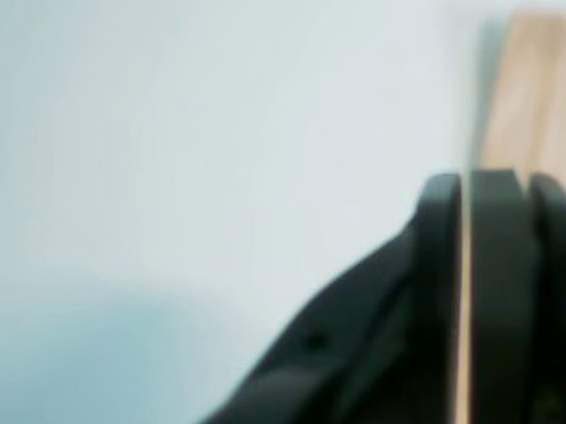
- Give the depth of the spot at pixel [168, 25] relative to the camera. Answer in a sentence.
- Its depth is about 26.5 centimetres.
- The spot at pixel [526, 70] is it farther from camera than the spot at pixel [565, 275]?
- yes
- Quick one: depth of the spot at pixel [370, 9]? Tell me briefly.
- Approximately 24.4 centimetres.
- If I'm looking through this camera, how far away is the spot at pixel [34, 401]? Answer in a sentence.
- It's about 22.3 centimetres away.
- How far back from the lens is the spot at pixel [289, 70]? Tell me briefly.
- 24.4 centimetres from the camera.
- what depth is the spot at pixel [476, 123] at
Tell me briefly.
- Estimated at 21.7 centimetres.
- If I drew a straight line from the spot at pixel [289, 70] to the spot at pixel [168, 25], how long would it be? Tell me briefly.
- Around 4.6 centimetres, point to point.
- Please give distance of the spot at pixel [476, 123] from the spot at pixel [526, 70]. Answer in a sentence.
- The distance is about 2.2 centimetres.
